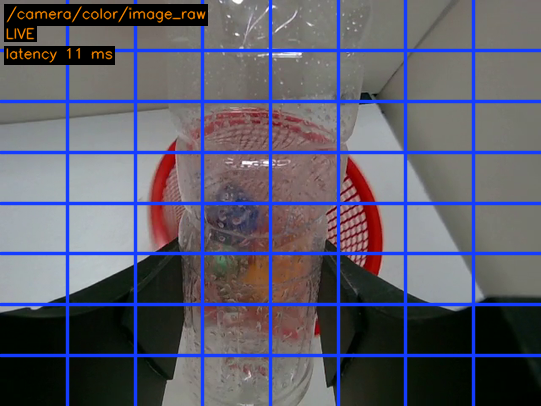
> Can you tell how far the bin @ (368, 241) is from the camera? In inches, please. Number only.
15.4
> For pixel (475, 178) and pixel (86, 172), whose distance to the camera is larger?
pixel (475, 178)
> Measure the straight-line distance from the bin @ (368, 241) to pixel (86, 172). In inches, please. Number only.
16.5
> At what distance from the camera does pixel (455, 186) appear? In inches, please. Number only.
26.8
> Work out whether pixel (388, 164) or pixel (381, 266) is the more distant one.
pixel (388, 164)
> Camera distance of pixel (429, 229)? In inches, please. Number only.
27.3
